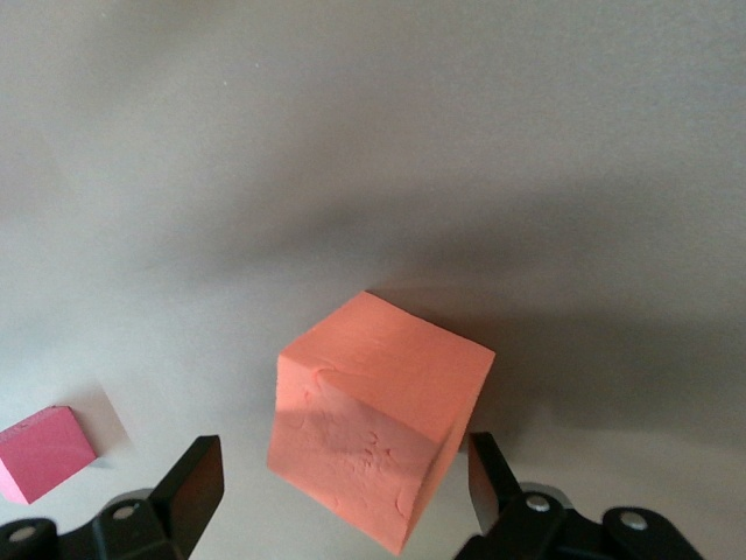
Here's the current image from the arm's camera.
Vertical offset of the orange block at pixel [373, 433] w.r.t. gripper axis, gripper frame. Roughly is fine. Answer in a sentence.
That's 2 cm up, gripper frame.
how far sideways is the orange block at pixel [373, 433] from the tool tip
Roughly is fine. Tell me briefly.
Roughly 1 cm to the right.
